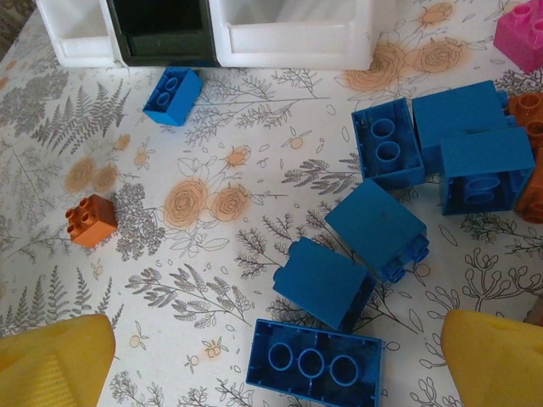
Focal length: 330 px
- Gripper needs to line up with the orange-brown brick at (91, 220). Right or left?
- left
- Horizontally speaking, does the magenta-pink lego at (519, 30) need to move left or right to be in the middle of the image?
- left
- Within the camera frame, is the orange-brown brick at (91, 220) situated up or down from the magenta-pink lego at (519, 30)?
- down
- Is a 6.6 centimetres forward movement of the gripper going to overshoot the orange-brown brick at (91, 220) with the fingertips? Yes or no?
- no
